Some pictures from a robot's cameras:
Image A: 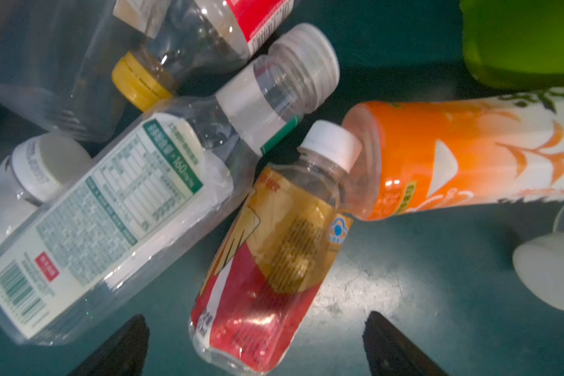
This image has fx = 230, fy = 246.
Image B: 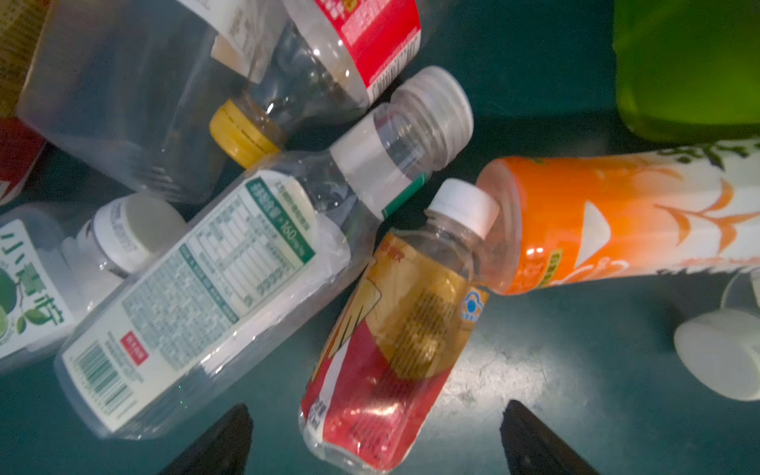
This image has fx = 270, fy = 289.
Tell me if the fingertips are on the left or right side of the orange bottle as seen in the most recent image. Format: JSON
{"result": "left"}
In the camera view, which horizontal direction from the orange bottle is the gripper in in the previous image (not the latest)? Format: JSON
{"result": "left"}
